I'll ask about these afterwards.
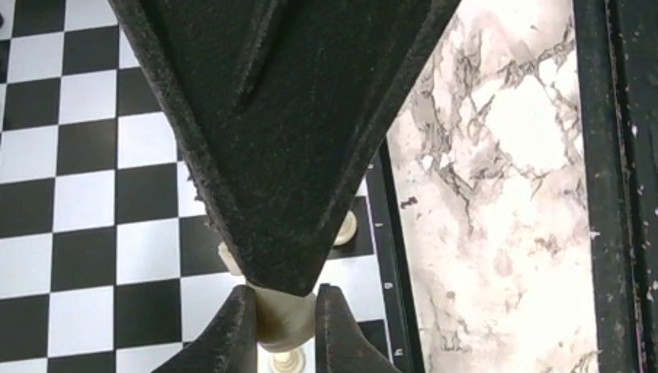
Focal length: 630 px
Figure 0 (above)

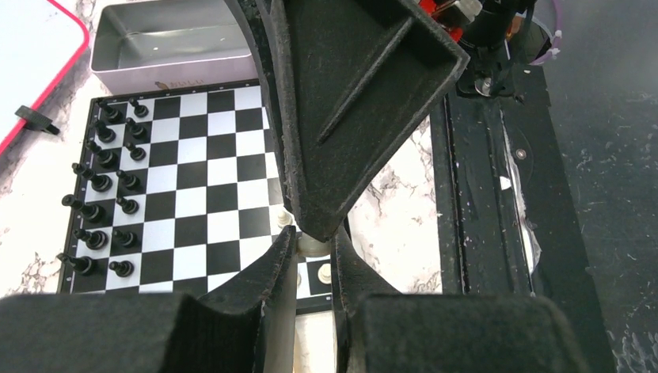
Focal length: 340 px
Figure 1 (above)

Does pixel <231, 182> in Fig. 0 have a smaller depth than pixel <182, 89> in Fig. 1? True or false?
true
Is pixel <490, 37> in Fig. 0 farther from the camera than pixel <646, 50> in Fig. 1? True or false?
false
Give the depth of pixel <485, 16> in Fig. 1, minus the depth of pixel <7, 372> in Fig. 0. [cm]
11.8 cm
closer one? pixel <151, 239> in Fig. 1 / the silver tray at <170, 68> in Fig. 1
pixel <151, 239> in Fig. 1
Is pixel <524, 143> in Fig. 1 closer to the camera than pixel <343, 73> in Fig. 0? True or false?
false
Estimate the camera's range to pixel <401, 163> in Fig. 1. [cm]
39.0 cm
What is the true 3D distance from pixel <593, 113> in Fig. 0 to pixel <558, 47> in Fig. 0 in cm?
4.6 cm
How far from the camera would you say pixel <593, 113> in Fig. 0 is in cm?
34.9 cm
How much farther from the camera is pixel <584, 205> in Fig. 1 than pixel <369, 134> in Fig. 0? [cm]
25.8 cm
